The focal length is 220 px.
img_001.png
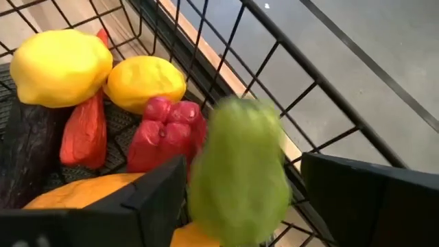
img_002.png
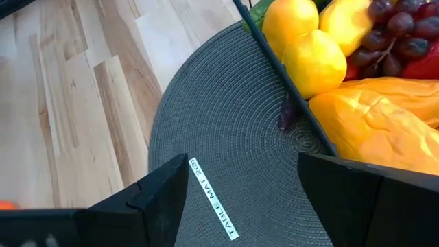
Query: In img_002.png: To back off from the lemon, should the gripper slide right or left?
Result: Left.
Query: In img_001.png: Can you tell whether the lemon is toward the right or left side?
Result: Left.
